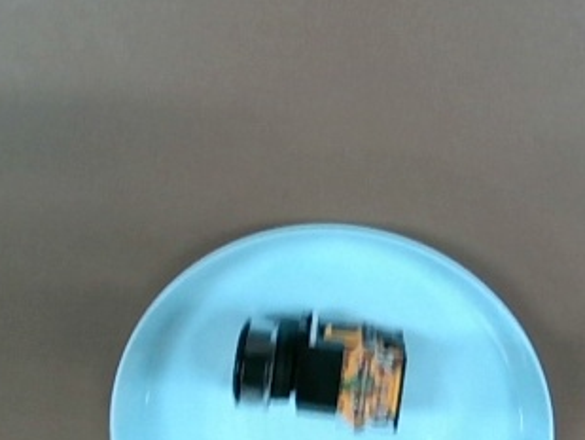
The photo places the plate seen at (194, 418) at a depth of 32.7 cm.
Along the camera's viewing axis, the point at (334, 25) is 28.8 cm out.
The point at (159, 351) has a depth from the camera of 31.9 cm.
The point at (112, 23) lies at roughly 29.9 cm from the camera.
